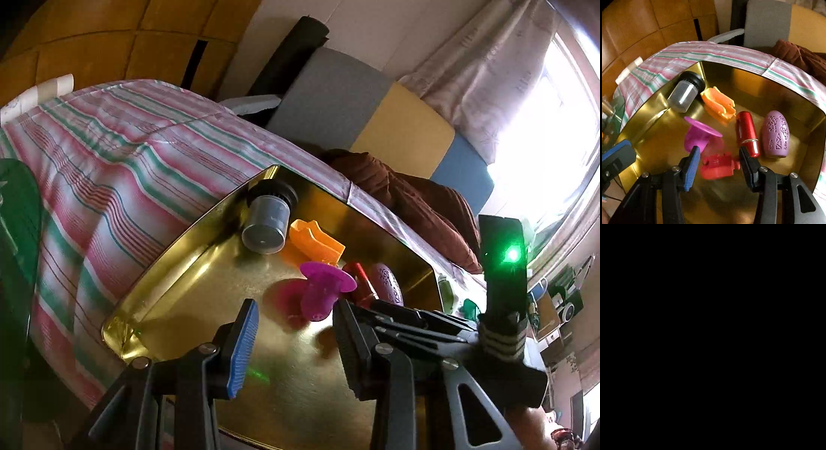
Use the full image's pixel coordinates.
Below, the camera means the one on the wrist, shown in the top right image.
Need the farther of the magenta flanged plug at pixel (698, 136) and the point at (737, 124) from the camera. point at (737, 124)
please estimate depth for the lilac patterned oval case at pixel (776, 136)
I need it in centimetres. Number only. 11.7
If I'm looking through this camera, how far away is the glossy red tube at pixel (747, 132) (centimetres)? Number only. 13.2
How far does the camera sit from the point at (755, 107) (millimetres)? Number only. 182
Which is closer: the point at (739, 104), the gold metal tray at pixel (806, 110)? gold metal tray at pixel (806, 110)
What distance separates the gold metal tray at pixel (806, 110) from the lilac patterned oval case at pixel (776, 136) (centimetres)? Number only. 7.5
